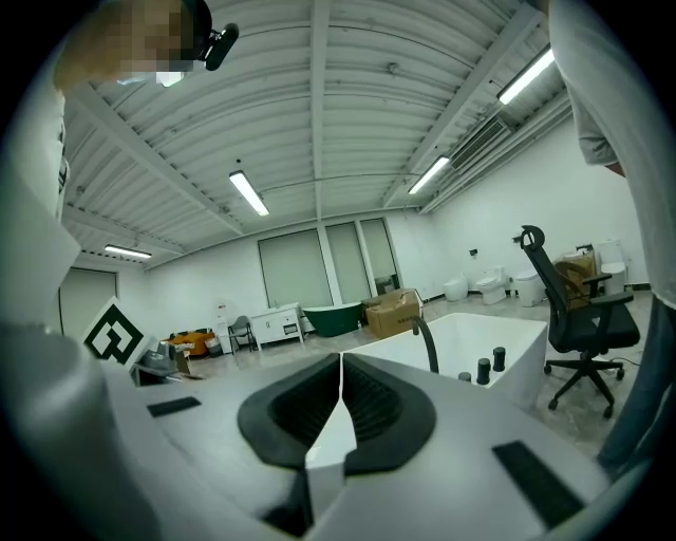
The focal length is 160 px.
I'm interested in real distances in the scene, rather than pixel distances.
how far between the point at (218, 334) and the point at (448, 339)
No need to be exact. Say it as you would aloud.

Fourteen feet.

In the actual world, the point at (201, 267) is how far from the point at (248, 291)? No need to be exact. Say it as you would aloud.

Five feet.

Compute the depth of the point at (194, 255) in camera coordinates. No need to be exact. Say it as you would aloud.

Eleven feet.

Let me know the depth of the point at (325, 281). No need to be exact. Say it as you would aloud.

Thirteen feet.

